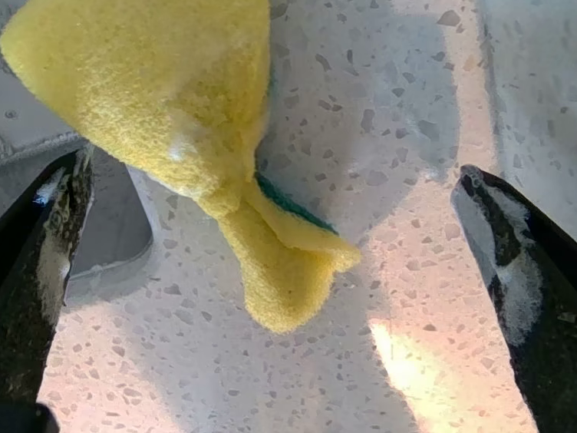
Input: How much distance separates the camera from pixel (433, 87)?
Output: Estimated at 13.4 centimeters.
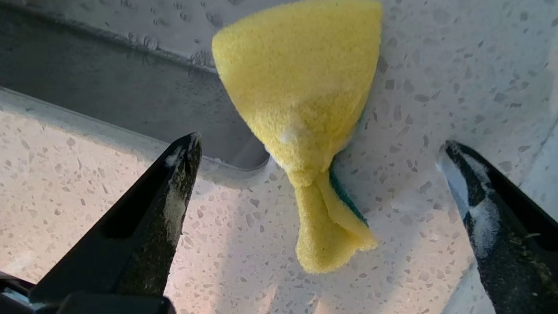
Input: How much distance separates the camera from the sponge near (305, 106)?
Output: Estimated at 10.9 centimeters.
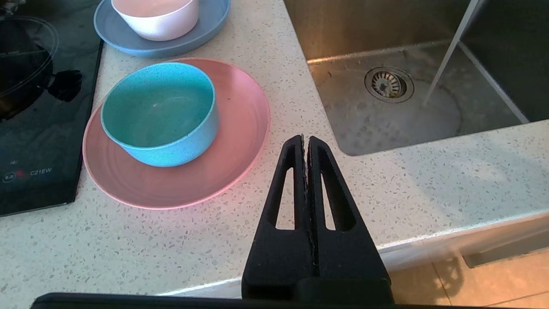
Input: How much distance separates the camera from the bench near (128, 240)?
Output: Estimated at 27.1 centimeters.
